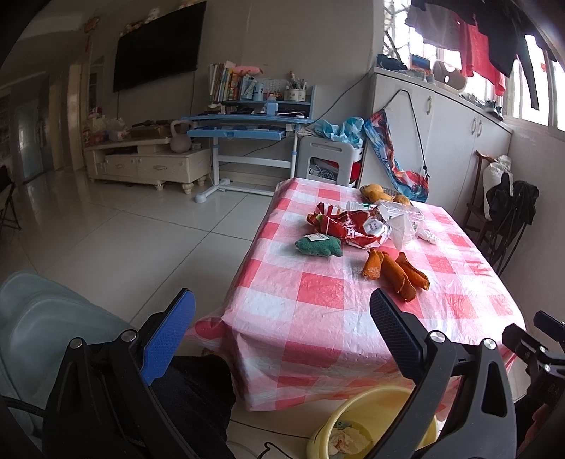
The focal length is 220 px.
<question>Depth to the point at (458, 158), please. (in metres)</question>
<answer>1.023 m</answer>
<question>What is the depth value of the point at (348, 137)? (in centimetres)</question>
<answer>115.9 cm</answer>
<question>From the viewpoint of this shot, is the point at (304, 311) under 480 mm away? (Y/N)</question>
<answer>Y</answer>
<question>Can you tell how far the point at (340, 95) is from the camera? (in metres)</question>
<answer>1.241 m</answer>
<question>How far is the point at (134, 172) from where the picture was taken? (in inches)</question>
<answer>58.7 in</answer>
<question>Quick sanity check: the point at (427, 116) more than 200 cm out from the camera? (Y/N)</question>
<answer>N</answer>
